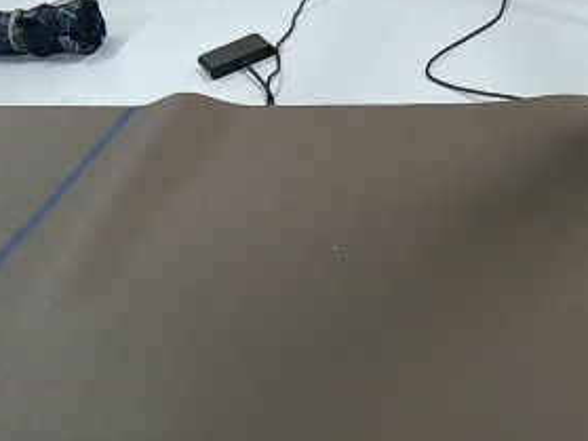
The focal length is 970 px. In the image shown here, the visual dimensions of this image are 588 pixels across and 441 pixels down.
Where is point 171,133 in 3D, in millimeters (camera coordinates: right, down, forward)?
(-90, -64, 717)

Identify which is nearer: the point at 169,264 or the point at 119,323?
the point at 119,323

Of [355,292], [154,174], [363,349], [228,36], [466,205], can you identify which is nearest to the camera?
[363,349]

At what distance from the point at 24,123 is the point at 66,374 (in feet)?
1.070

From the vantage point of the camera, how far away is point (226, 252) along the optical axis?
0.584 meters

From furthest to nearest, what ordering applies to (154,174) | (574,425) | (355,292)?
(154,174)
(355,292)
(574,425)

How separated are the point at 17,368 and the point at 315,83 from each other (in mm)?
502

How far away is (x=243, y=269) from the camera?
567 mm

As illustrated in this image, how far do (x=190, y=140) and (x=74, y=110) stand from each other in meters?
0.139

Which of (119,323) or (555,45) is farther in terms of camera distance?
(555,45)

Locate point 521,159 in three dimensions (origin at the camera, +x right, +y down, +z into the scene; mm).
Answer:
(137, -37, 589)

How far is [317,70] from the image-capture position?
0.977 m

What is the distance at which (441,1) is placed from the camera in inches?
40.97

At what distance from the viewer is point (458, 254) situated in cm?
53.2

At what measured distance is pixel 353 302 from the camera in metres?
0.521

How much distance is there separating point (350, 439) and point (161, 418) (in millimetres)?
100

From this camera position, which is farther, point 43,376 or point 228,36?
point 228,36

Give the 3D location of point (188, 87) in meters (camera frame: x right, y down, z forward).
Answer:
(-0.110, -0.139, 1.013)

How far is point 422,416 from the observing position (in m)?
0.447

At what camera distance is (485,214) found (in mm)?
556

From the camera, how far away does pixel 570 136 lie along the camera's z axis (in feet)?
1.957

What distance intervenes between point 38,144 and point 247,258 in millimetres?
266

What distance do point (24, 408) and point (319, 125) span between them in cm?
28.4
